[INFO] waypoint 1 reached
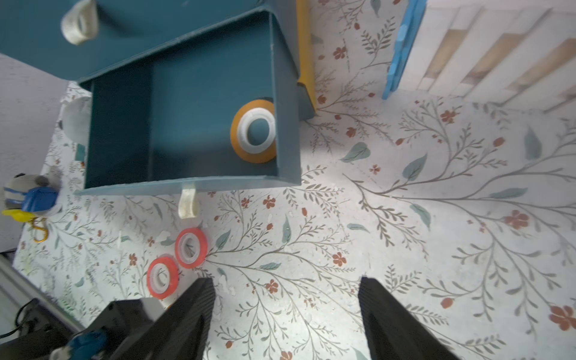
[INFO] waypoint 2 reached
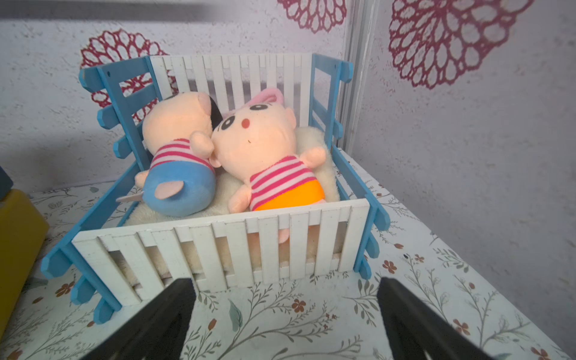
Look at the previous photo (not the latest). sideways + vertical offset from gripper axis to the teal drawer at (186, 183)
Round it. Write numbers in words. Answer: Left seven centimetres / up two centimetres.
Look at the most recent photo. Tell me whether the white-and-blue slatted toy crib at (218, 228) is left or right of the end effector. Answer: Left.
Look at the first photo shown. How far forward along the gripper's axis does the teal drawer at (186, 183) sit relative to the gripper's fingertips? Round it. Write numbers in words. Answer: Six centimetres.
